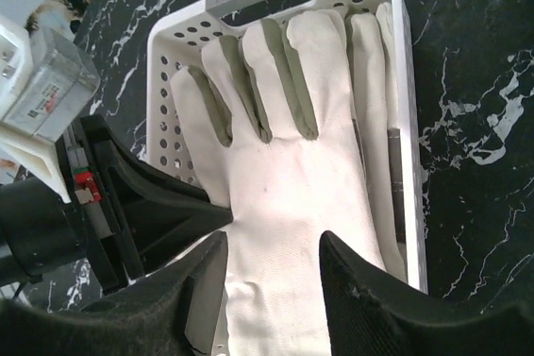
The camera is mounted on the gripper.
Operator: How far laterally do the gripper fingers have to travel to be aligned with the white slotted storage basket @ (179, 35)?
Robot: left 8.2 centimeters
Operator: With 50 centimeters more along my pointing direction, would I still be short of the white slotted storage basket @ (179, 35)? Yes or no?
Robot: no
